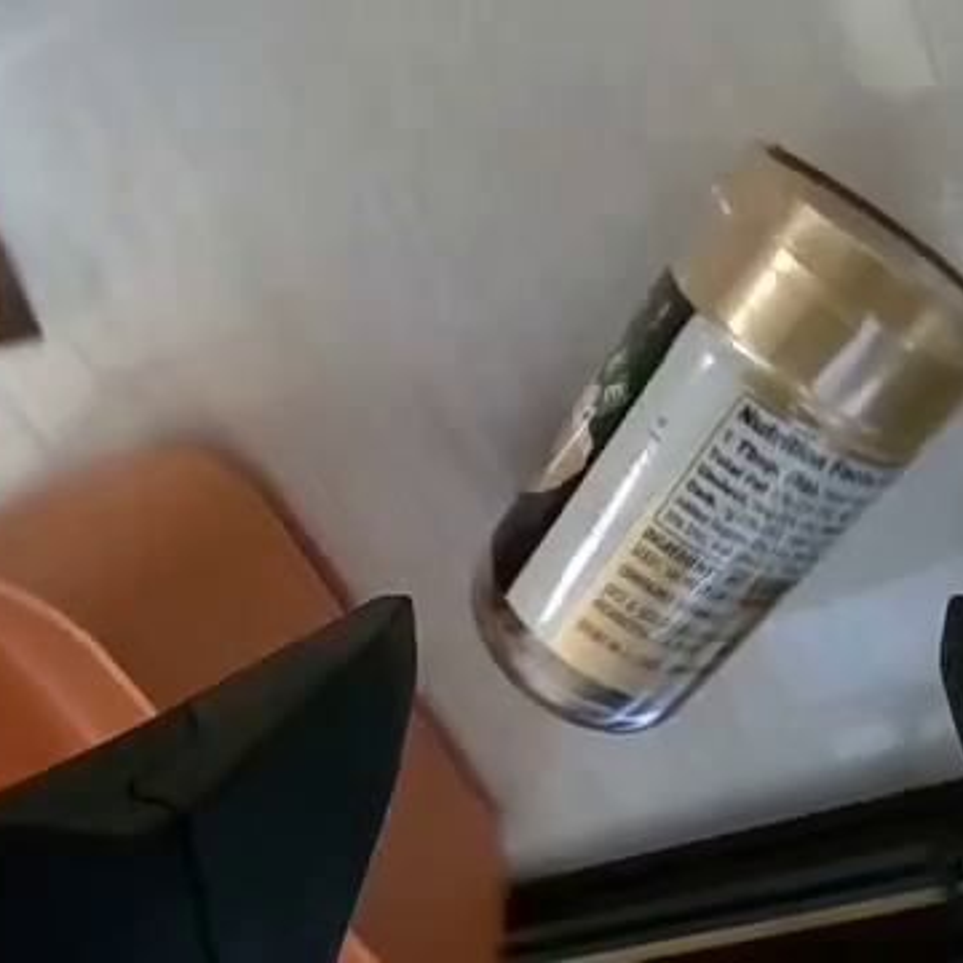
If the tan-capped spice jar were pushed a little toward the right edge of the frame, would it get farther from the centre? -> yes
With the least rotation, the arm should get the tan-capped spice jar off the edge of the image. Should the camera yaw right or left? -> left
